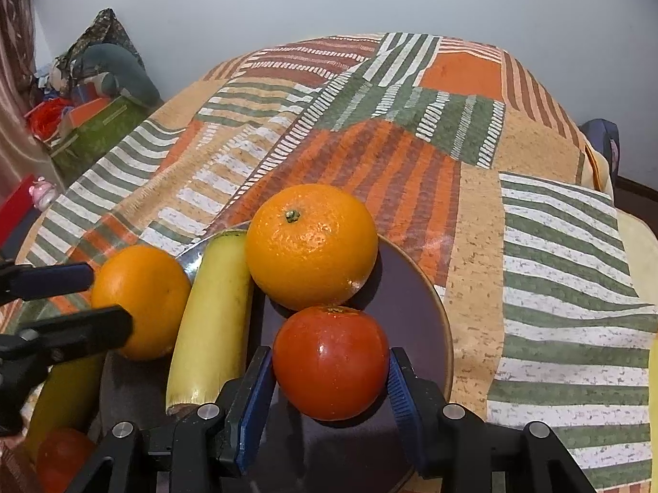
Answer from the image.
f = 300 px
[request] Not the length, the width: how wide is the tomato @ (331, 363)? Answer in meters.
[reply] 0.042 meters
[request] Ranking the tomato @ (331, 363) and the cut banana @ (214, 318) by distance from the camera, which comes out farther?
[reply] The cut banana
[request] Please report the distance between the lens and the dark plate @ (421, 301). Answer in meters.
[reply] 0.138 meters
